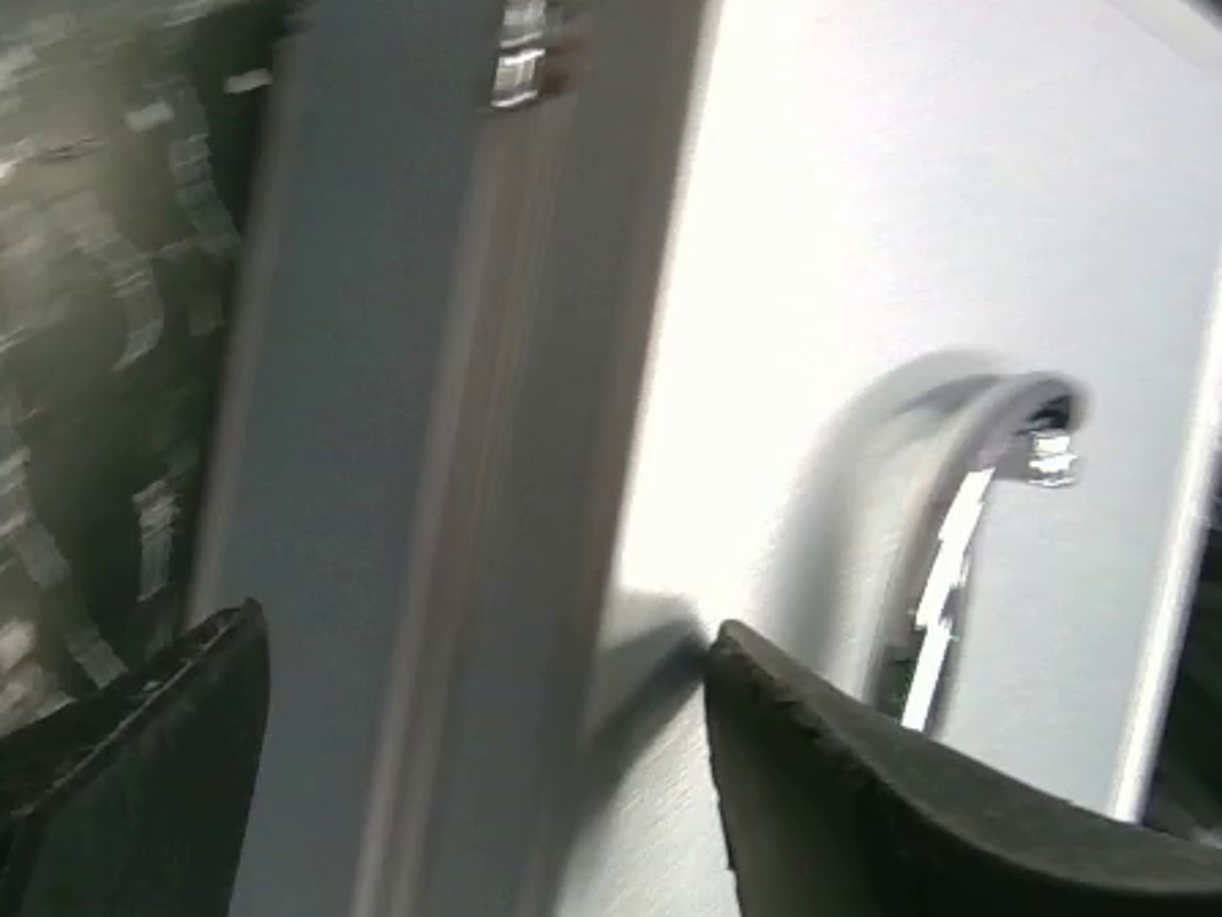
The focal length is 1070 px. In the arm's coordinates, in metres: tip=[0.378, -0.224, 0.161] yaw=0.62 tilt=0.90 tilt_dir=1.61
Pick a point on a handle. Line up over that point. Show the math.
Handle: at (1007, 427)
Where the gripper would land: (164, 504)
Error right in the image ≈ 0.076 m
Error up in the image ≈ 0.028 m
Image right, in the arm's axes = (cos(yaw), sin(yaw)) = (cos(0.62), sin(0.62)) = (0.814, 0.581)
Image up, in the arm's axes = (-sin(yaw), cos(yaw)) = (-0.581, 0.814)
Move = error right * image right + error up * image up = 0.076 * (0.814, 0.581) + 0.028 * (-0.581, 0.814) = (0.046, 0.067) m
Target = tip + move = (0.378, -0.224) + (0.046, 0.067) = (0.424, -0.157) m
Length of the move = sqrt(0.046^2 + 0.067^2) = 0.081 m
Already lined up (within 0.02 m)? 0.081 >= 0.02, so no
